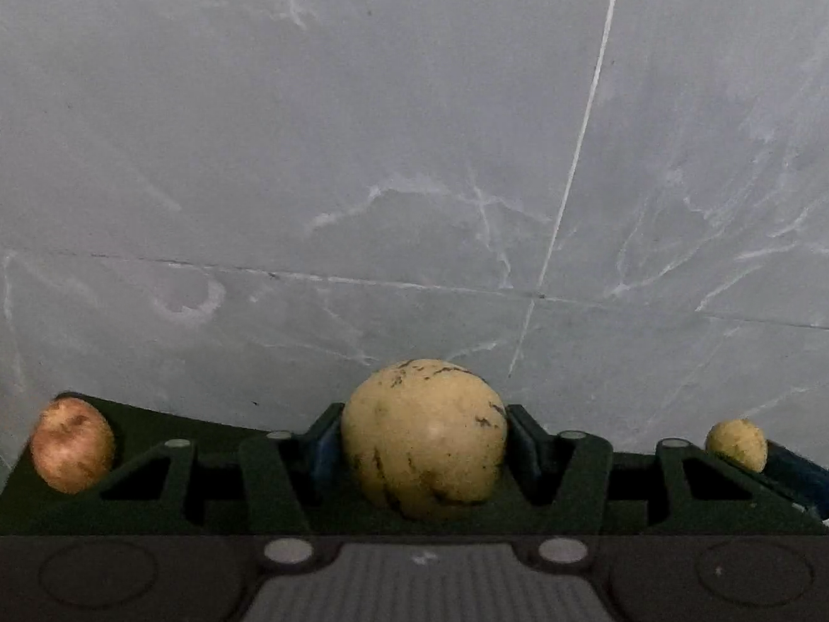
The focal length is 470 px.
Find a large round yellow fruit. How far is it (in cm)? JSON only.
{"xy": [425, 437], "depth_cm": 10.8}
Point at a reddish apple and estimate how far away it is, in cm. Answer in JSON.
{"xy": [72, 453], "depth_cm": 22.5}
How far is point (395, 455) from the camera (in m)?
0.11
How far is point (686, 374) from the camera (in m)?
0.27
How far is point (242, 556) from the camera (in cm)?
5.8
